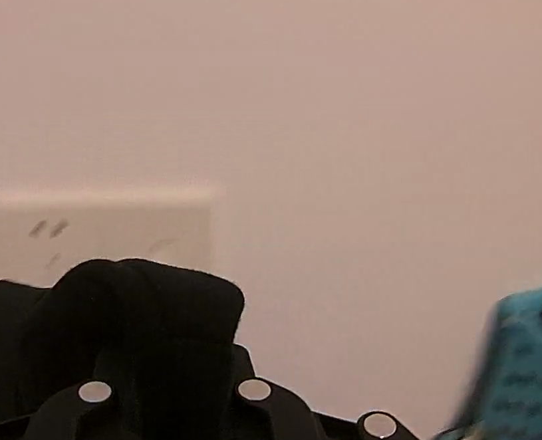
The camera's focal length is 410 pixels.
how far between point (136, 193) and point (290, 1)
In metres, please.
about 0.177 meters

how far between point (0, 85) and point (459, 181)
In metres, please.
about 0.381 meters

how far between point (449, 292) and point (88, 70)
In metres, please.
about 0.379 meters

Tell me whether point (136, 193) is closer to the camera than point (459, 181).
yes

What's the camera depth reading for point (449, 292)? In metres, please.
about 0.388 meters

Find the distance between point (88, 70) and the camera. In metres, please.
about 0.247 meters

